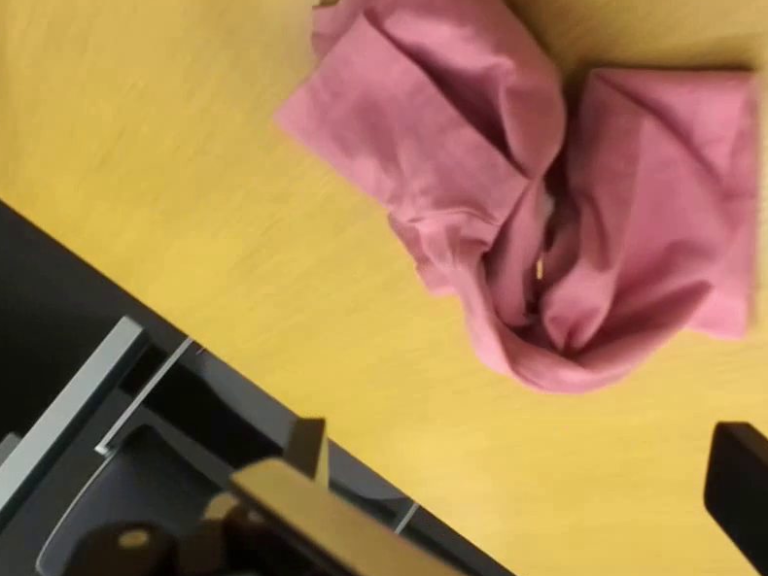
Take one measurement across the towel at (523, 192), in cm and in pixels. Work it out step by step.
True size ~ 25.4 cm
Endpoints: (278, 112), (753, 267)
Size in the image = sqrt((753 - 278)**2 + (267 - 112)**2) = 500 px
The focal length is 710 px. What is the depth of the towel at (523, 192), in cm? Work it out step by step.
Distance = focal length * true size / size in the image = 710 * 25.4 / 500 = 36.1 cm
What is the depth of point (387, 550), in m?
0.09
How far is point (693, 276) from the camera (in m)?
0.36
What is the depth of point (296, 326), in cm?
60.0
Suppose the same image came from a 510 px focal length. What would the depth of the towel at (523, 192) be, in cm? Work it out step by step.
Distance = focal length * true size / size in the image = 510 * 25.4 / 500 = 25.9 cm
